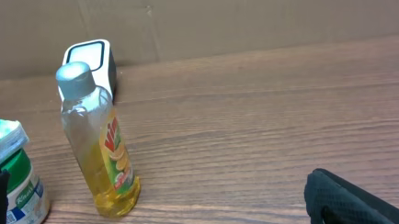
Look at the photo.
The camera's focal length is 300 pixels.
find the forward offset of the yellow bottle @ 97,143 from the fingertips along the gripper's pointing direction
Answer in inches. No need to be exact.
About 6in.
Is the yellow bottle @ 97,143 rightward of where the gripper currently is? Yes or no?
No.
